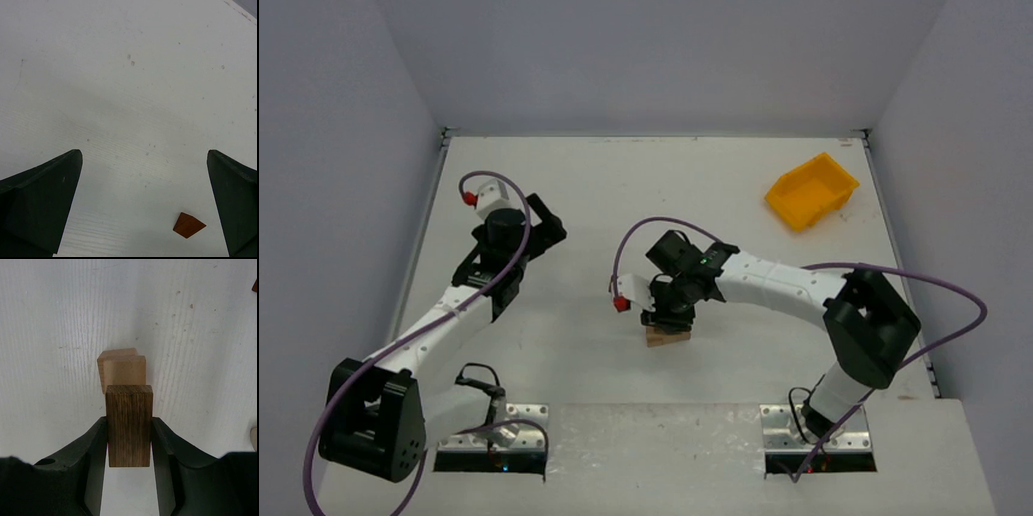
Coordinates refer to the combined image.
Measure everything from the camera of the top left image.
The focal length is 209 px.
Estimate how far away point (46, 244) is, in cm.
10.1
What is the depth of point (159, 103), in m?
0.326
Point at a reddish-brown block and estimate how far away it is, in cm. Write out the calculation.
Location: (189, 225)
Opposite edges: (177, 219), (196, 232)
Size in the image = √((196 - 177)² + (232 - 219)²) = 23 px
True size ≈ 3.4 cm
Depth = focal length × true size / size in the image = 209 × 3.4 / 23 = 30.9 cm
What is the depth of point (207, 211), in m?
0.339
